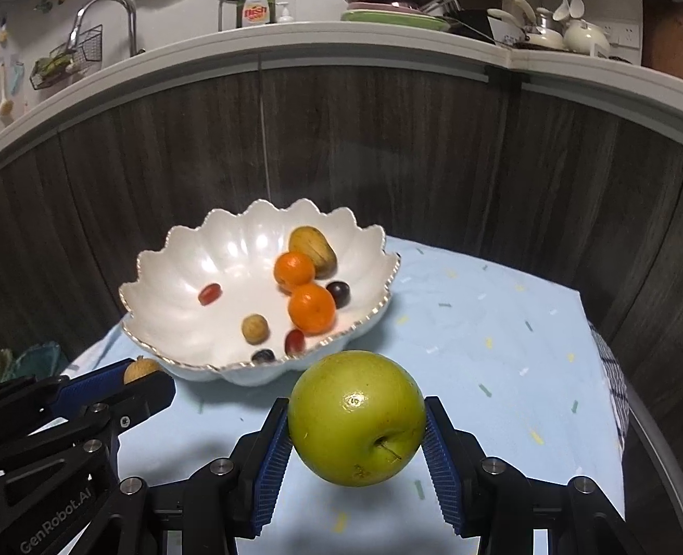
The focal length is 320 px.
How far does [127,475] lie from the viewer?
18.0 cm

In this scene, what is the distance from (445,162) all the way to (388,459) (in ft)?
1.89

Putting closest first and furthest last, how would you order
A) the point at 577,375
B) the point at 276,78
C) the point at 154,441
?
1. the point at 154,441
2. the point at 577,375
3. the point at 276,78

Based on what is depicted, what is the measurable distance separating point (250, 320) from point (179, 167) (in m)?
0.36

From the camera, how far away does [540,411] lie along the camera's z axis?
0.738 feet

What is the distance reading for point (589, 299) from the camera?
0.37 meters

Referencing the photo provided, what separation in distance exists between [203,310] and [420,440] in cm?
30.4

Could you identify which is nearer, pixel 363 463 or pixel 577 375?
pixel 363 463

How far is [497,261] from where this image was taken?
2.005 ft

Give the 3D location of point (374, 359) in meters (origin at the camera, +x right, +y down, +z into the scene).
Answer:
(0.011, 0.026, 0.100)

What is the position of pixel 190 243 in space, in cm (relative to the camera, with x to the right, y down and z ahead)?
(-19.2, -4.8, 37.9)

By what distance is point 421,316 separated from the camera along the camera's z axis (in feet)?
1.10

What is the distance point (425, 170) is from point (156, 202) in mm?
495

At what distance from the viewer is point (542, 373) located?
0.26 metres

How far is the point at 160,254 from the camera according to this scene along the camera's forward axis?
340mm

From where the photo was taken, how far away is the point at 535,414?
0.730ft

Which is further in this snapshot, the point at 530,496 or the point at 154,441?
the point at 154,441
